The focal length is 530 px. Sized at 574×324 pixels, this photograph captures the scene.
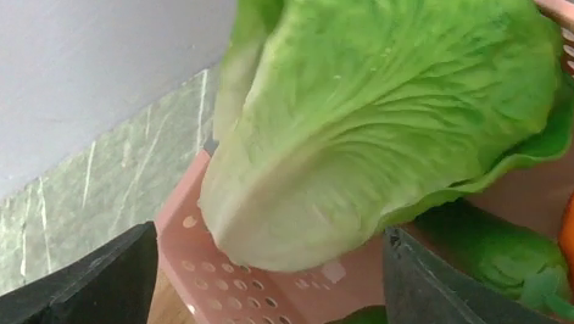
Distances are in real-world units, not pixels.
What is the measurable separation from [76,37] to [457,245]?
30.8 centimetres

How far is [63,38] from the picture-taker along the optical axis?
1.269 feet

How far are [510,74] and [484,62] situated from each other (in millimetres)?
10

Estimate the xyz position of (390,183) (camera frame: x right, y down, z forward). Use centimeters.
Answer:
(3.9, 0.8, 19.7)

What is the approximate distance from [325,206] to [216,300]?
10.8 cm

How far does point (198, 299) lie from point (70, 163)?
0.309 metres

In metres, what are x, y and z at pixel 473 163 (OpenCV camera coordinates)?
(0.067, 0.001, 0.189)

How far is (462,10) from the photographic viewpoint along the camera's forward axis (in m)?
0.182

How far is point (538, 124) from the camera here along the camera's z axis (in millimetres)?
188

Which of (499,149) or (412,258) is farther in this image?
(499,149)

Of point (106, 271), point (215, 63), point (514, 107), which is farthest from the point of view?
point (215, 63)

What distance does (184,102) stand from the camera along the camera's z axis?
44.2 centimetres

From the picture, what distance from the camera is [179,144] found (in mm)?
431

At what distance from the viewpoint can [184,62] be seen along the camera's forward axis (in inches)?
17.04

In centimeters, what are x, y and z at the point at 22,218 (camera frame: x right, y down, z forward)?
(-27.9, 6.0, 55.4)

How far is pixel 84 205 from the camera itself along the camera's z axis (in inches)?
19.39

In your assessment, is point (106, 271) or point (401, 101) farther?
point (401, 101)

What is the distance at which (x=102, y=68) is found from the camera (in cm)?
42.4

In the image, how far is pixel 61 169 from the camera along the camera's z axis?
0.530m

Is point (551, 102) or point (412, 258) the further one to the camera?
point (551, 102)

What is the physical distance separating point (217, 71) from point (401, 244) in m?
0.325

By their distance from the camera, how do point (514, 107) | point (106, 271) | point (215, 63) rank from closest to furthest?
point (106, 271), point (514, 107), point (215, 63)

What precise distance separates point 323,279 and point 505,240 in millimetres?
132
